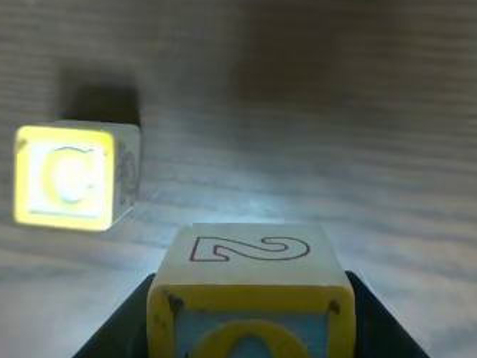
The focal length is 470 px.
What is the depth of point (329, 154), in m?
0.166
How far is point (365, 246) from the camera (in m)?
0.168
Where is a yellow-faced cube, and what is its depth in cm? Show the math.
Position in the image: (249, 317)
Edges: (148, 309), (354, 309)
Size in the image = 354 - 148 = 206 px
Actual size: about 3.2 cm
Distance = focal length * actual size / size in the image = 470 * 3.2 / 206 = 7.3 cm
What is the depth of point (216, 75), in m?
0.165
